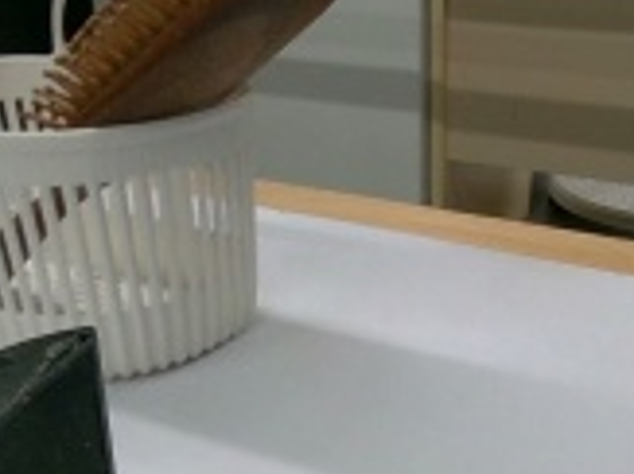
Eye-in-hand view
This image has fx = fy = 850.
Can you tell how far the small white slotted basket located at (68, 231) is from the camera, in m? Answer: The small white slotted basket located at (68, 231) sits about 0.307m away.
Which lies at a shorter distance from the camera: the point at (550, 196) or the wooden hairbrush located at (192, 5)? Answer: The wooden hairbrush located at (192, 5), I think.
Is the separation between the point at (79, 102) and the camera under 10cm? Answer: no
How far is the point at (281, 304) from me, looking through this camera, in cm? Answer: Close to 39.1cm.
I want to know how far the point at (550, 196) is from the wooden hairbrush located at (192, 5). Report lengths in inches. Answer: About 72.9in, straight-line.
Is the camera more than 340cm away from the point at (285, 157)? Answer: no
